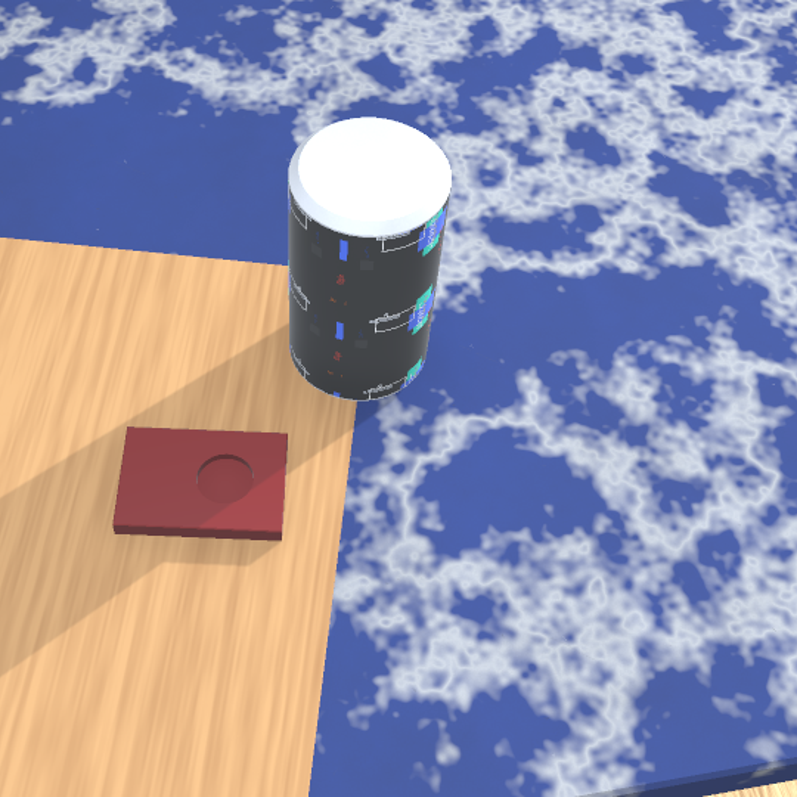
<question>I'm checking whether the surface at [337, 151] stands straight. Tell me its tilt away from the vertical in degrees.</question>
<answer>90</answer>
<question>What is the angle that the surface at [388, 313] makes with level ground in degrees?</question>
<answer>90</answer>
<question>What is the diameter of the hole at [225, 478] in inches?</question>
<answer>1.0</answer>
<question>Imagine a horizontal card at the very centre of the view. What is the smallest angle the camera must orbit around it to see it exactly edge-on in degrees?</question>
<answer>55</answer>
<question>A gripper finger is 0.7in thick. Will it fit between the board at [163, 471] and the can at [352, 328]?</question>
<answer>Yep</answer>
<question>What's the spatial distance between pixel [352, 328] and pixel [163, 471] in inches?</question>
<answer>4.1</answer>
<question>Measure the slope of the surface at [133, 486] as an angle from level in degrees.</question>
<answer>0</answer>
